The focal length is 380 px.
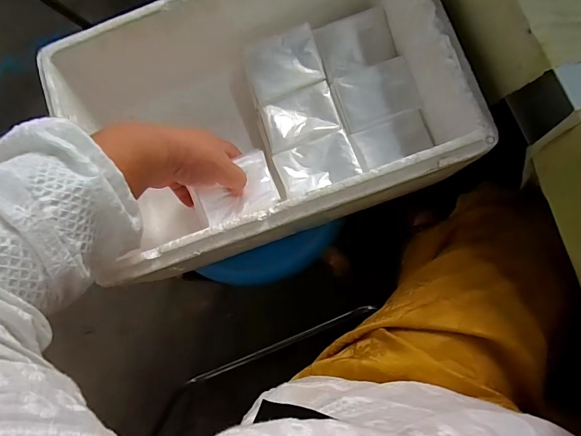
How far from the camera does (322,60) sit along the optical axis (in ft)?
1.507

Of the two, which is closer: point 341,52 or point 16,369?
point 16,369

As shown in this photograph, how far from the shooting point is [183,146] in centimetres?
34.9

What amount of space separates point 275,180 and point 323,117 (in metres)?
0.093

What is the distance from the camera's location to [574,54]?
11.30 inches

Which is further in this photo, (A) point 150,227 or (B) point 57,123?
(A) point 150,227

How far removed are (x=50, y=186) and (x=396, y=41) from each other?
40.0 cm

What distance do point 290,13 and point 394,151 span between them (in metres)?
0.203

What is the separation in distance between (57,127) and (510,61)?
0.369 metres

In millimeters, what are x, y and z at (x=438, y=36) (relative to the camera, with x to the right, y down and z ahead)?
(138, -171, 358)

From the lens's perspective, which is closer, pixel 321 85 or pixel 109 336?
pixel 321 85

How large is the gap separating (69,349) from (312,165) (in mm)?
835

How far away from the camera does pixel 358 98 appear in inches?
17.54

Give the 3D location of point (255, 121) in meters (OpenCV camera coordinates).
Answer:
(-0.047, -0.128, 0.498)

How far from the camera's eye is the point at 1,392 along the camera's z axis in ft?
0.500

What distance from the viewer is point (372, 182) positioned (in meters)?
0.351

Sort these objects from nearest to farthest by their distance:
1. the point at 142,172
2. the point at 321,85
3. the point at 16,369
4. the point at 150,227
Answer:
the point at 16,369
the point at 142,172
the point at 321,85
the point at 150,227

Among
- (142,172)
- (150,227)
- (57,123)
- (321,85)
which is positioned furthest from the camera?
(150,227)

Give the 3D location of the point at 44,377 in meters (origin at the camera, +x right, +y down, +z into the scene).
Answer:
(-0.120, 0.078, 0.181)

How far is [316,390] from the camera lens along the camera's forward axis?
36.2 centimetres

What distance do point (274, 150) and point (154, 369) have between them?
0.772m

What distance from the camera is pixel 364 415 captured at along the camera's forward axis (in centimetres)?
29.3

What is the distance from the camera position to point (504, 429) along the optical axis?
0.890ft
